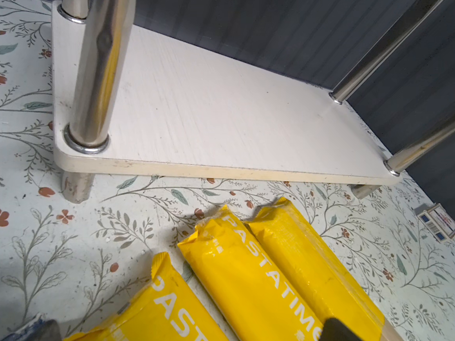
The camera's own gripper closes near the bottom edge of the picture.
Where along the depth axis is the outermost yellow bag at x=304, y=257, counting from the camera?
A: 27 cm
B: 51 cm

A

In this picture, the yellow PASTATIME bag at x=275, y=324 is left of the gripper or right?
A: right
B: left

A

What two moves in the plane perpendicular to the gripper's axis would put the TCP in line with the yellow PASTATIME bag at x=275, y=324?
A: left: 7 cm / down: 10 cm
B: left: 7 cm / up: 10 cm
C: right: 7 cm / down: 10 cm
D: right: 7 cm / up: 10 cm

C

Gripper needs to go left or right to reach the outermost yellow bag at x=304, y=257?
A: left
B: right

B

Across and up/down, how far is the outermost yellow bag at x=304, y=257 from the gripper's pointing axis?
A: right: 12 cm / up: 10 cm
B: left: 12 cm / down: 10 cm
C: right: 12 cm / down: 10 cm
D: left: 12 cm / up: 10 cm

C

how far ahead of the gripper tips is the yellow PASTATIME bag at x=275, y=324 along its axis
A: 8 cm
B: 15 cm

A

